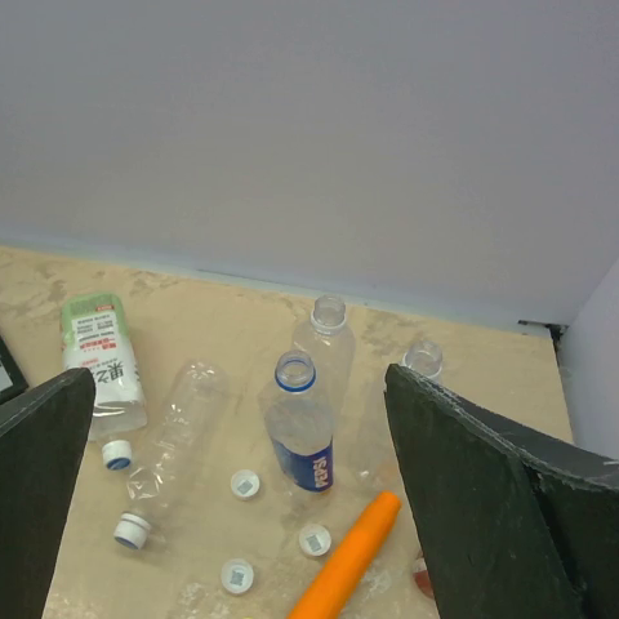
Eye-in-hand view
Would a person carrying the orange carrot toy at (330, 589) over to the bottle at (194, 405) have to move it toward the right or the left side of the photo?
left
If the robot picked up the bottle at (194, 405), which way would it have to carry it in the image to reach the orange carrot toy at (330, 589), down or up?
down
